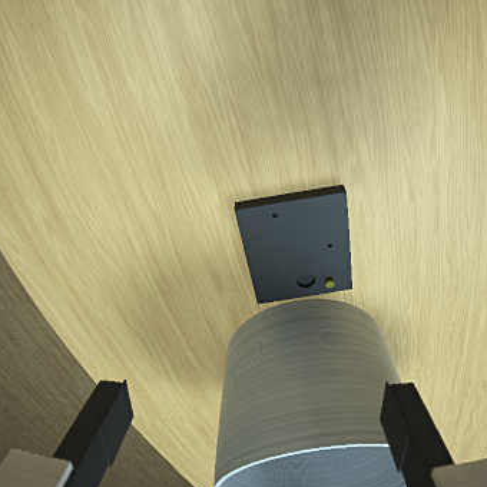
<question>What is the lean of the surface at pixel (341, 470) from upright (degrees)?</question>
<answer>2</answer>
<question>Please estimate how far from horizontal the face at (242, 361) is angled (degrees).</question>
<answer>87</answer>
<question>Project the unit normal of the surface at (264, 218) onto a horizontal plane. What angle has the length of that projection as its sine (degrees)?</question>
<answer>1</answer>
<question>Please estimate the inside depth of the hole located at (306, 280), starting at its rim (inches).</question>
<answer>0.2</answer>
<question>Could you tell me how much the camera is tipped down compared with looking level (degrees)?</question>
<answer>56</answer>
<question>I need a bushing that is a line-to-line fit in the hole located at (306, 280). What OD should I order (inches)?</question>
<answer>0.7</answer>
